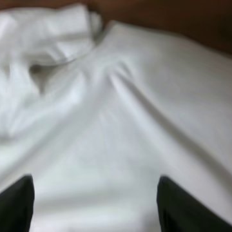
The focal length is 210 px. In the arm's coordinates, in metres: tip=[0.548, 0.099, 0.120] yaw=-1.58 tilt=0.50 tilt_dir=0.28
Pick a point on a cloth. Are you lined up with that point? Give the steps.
Cloth: pixel (104, 122)
Going straight down, the gripper lands at: (114, 154)
Error right in the picture: about -0.011 m
Error up in the picture: about 0.034 m
Picture right, in the arm's axes = (cos(yaw), sin(yaw)) = (cos(-1.58), sin(-1.58)) = (-0.009, -1.000)
Picture up, in the arm's axes = (-sin(yaw), cos(yaw)) = (1.000, -0.009)
Move = error right * picture right + error up * picture up = -0.011 * (-0.009, -1.000) + 0.034 * (1.000, -0.009) = (0.034, 0.011) m
Target = tip + move = (0.548, 0.099) + (0.034, 0.011) = (0.582, 0.110) m
Distance to move = sqrt(0.034^2 + 0.011^2) = 0.036 m
Lined up (within 0.02 m)? 0.036 >= 0.02, so no
